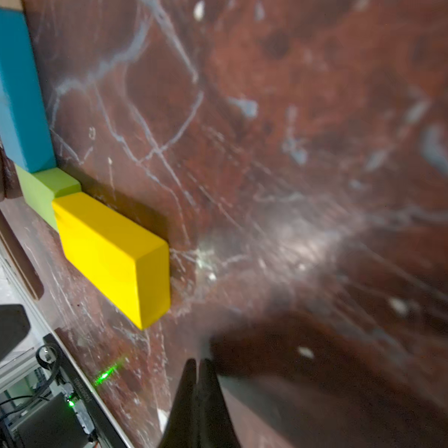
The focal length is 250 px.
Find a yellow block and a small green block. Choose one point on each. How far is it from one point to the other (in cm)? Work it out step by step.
Yellow block: at (121, 257), depth ≈ 8.2 cm
Small green block: at (49, 184), depth ≈ 11.6 cm
Gap in the image plane ≈ 5.1 cm
Depth gap = 11.6 - 8.2 = 3.4 cm
Distance = √(gap in the image plane² + depth gap²) = √(5.1² + 3.4²) = 6.1 cm
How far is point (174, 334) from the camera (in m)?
0.107
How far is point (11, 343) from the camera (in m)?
0.125
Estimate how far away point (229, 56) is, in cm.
5.1
